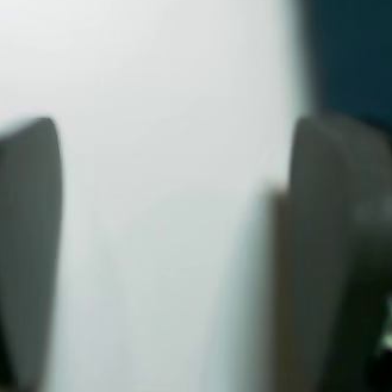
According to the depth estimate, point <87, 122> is 4.8 inches from the camera.
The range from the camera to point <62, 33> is 4.8 inches.
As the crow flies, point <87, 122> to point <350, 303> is 2.5 inches.
